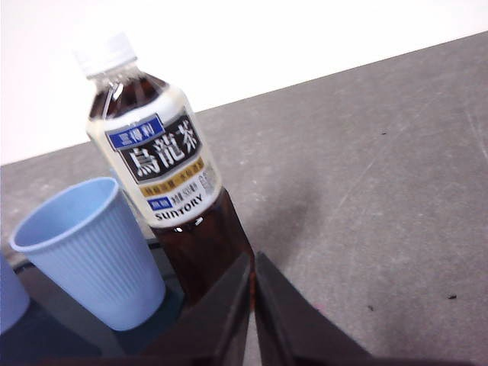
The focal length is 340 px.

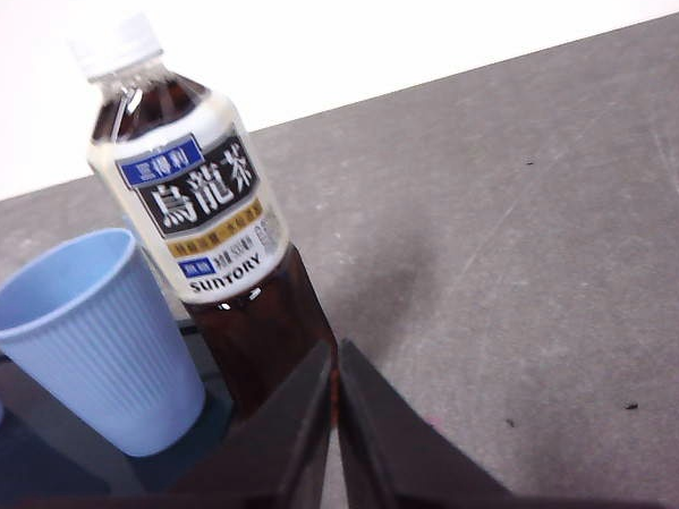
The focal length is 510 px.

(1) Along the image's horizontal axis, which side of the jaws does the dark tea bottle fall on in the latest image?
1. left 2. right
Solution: 1. left
